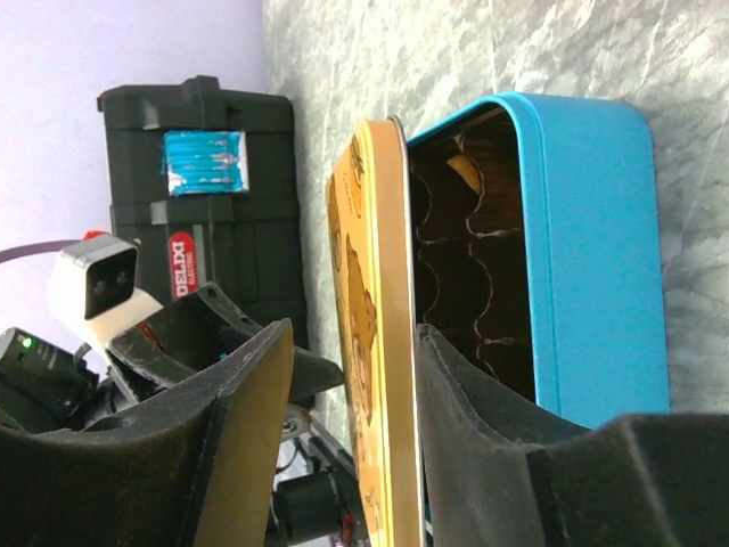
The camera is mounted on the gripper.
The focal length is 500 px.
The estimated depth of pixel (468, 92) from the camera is 277mm.
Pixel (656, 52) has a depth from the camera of 173mm.
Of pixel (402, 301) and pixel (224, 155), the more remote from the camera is pixel (224, 155).
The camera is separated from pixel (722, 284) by 159mm.
